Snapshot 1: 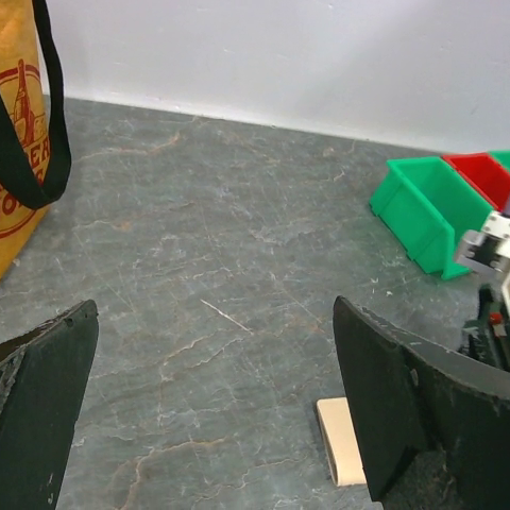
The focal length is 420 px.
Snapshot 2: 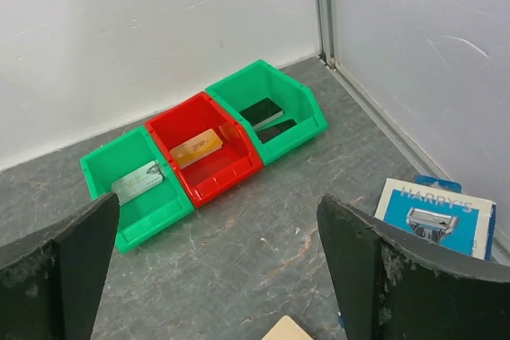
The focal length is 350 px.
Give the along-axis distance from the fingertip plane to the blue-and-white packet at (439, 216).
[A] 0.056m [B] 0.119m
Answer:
[B]
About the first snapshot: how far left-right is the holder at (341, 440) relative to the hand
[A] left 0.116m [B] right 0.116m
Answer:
[B]
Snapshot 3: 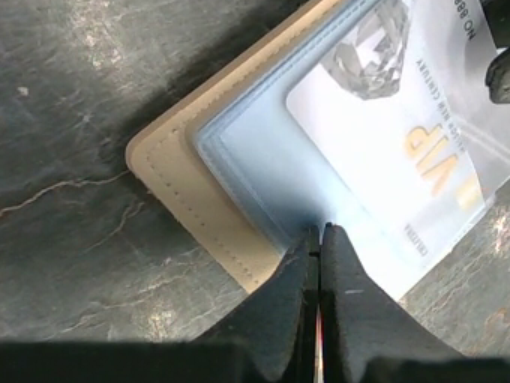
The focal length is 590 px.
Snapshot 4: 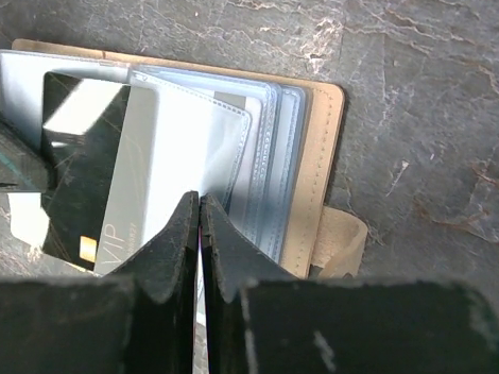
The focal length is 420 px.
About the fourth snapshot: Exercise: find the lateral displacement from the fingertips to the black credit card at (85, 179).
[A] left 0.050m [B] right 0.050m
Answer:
[A]
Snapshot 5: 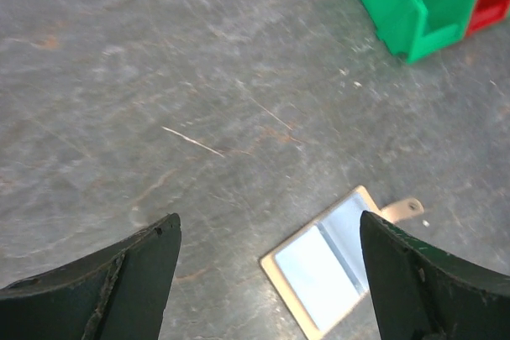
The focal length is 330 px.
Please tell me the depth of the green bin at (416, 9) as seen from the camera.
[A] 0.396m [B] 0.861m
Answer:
[A]
